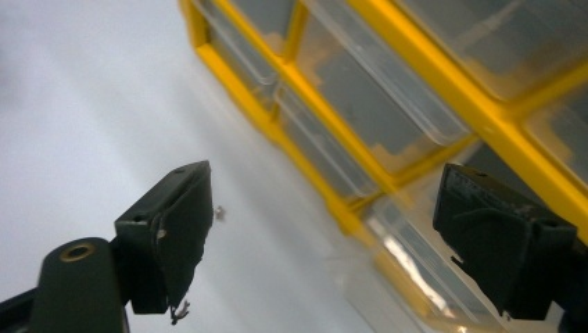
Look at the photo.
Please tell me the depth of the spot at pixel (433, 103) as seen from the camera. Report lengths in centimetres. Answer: 14.3 centimetres
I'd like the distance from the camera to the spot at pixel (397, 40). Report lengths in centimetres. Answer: 14.0 centimetres
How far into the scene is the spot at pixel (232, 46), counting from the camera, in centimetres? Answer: 26.3 centimetres
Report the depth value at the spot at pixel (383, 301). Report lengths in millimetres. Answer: 304 millimetres
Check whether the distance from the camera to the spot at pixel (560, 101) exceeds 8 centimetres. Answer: yes
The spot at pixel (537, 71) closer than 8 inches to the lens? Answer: yes
